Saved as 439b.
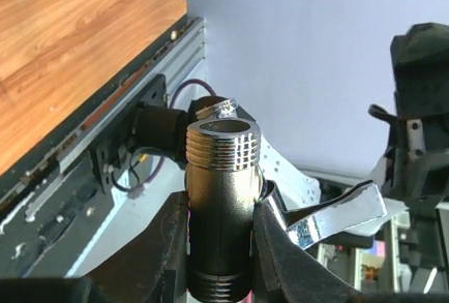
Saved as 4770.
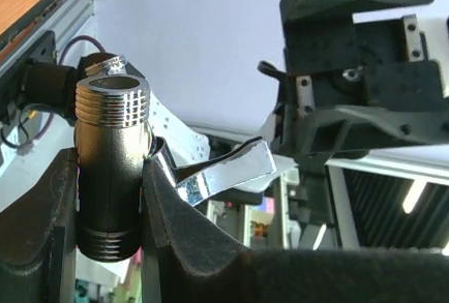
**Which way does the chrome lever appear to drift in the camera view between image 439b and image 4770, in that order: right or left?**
Left.

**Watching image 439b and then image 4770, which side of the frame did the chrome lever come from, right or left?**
Right.

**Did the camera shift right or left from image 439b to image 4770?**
Right.

